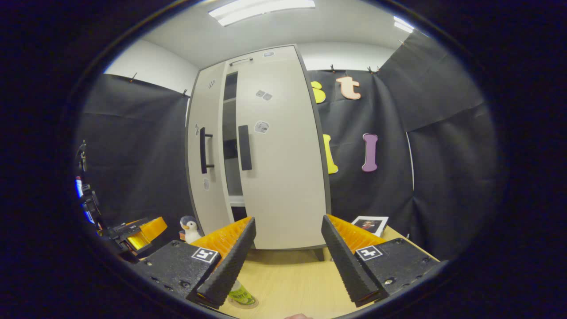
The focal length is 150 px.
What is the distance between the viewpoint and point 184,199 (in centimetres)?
82.6

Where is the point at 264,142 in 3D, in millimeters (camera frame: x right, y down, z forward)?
(-60, -71, 421)

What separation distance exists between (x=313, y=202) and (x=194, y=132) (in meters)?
0.506

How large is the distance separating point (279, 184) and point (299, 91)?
1.147 ft

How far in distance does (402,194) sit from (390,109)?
0.738m

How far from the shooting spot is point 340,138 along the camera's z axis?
0.870 m

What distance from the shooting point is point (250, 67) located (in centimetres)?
44.8

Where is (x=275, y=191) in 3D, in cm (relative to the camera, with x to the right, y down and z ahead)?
(-2.6, 9.8, 41.7)

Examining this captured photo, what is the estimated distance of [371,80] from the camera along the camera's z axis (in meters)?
0.824

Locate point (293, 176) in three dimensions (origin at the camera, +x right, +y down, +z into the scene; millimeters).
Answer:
(28, 44, 414)

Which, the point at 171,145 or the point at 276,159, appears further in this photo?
the point at 171,145

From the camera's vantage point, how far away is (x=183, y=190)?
0.830 meters

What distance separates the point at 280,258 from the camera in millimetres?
489

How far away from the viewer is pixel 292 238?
0.409m

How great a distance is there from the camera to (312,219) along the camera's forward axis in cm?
40.9

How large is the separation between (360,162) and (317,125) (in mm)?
617

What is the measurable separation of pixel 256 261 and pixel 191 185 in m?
0.460

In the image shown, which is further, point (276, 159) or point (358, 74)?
point (358, 74)

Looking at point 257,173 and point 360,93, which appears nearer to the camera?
point 257,173

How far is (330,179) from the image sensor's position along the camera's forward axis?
2.902 ft

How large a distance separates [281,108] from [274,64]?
0.251m
